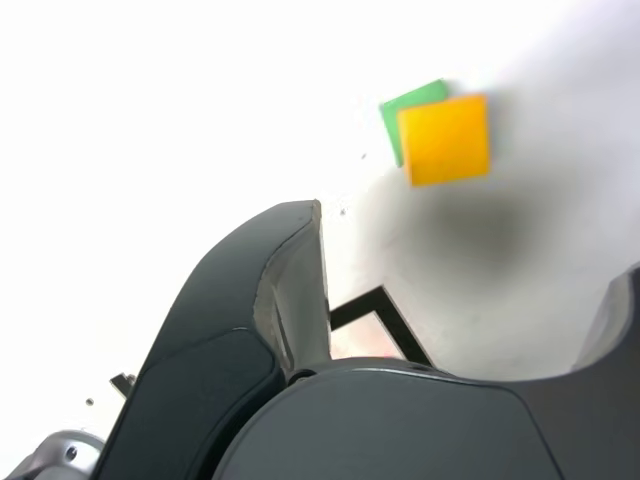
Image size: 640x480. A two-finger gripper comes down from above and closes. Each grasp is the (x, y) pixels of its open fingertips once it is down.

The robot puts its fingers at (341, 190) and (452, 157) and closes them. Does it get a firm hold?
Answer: No

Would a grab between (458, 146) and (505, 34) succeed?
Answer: No

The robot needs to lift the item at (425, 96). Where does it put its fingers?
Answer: [[372, 145], [492, 115]]

